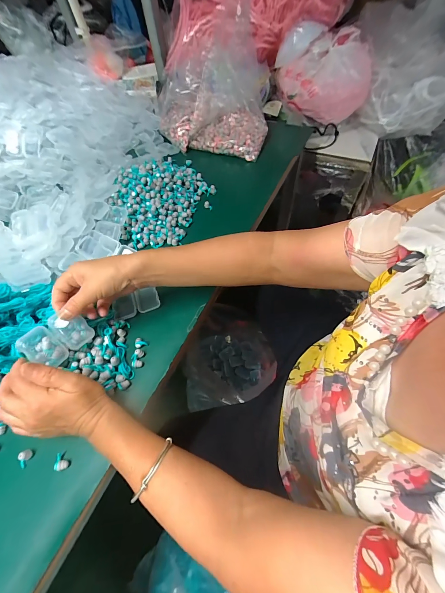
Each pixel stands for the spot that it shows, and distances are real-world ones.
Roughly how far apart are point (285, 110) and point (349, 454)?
90.6 centimetres

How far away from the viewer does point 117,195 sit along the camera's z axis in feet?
1.684

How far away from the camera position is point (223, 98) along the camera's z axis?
0.658 meters

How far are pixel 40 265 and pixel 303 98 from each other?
2.625ft

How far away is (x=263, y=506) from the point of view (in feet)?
0.796

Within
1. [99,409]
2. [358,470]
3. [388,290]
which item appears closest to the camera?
[358,470]

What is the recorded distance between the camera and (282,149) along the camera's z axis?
25.87 inches

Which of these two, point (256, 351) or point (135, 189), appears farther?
point (256, 351)

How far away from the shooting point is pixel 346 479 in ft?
0.807

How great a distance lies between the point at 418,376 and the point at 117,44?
3.716 ft

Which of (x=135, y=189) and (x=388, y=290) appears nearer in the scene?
(x=388, y=290)

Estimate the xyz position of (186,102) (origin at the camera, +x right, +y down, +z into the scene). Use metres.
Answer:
(-0.093, -0.500, 0.656)

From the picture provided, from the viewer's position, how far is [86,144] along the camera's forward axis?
65.4cm

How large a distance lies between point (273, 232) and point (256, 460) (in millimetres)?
401

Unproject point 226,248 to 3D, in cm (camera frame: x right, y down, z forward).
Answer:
(0.5, -6.5, 34.6)

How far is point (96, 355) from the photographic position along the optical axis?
356 mm

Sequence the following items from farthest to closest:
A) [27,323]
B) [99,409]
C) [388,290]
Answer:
[27,323]
[99,409]
[388,290]

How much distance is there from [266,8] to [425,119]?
54.0 cm

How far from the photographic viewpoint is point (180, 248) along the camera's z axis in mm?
345

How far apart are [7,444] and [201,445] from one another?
0.989ft

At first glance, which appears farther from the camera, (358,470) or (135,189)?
(135,189)

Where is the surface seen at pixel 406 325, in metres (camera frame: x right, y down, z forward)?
(0.170, 0.026, 0.235)

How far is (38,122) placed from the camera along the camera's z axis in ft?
2.130
